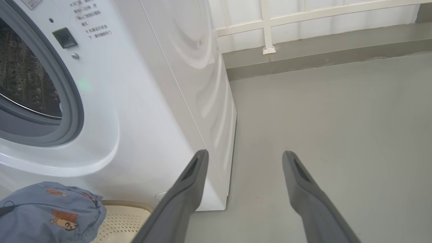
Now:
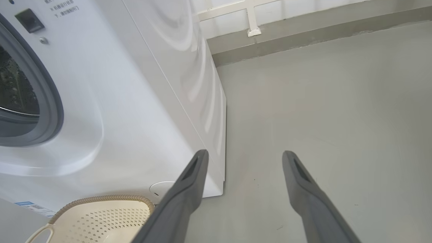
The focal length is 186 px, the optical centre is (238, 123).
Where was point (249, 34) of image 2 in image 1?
[264, 52]
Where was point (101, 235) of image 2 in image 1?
[102, 238]
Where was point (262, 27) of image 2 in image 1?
[277, 46]
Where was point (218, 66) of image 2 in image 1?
[231, 81]
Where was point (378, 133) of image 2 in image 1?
[386, 162]
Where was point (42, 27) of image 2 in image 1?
[75, 45]
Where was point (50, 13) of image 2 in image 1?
[84, 35]
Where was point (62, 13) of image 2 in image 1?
[95, 35]
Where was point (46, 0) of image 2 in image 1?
[82, 23]
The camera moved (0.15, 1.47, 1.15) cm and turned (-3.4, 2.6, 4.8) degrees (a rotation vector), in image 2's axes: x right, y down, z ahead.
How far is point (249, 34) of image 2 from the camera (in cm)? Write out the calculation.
In image 1: (264, 52)
Lens distortion: small
With the camera's turn undone = (264, 52) rotated by (3.4, -2.6, -4.8) degrees = (249, 38)
Shift in y = 38 − 34 = 4 px, too small to triangulate
Depth by eye ≈ 94.3 cm
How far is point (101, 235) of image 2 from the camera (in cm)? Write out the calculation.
In image 1: (102, 238)
Lens distortion: too large to triangulate
Depth by eye ≈ 48.0 cm
